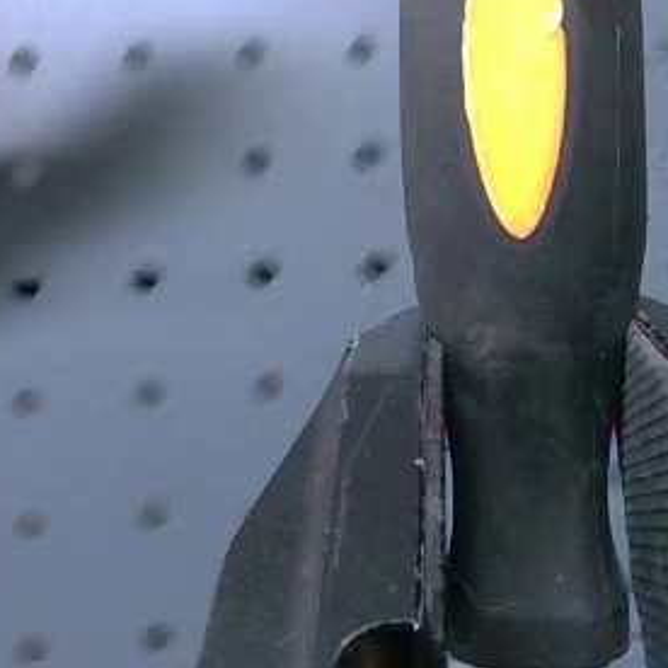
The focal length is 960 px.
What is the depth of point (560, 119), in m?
0.084
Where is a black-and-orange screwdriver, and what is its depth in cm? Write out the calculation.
Position in the image: (516, 173)
Edges: (420, 295), (637, 290)
Apparent span = √((637 − 420)² + (295 − 290)²) = 217 px
Actual span ≈ 2.0 cm
Distance = focal length × actual span ÷ apparent span = 960 × 2.0 ÷ 217 = 8.8 cm
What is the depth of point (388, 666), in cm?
6.0
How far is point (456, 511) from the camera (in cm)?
9.0
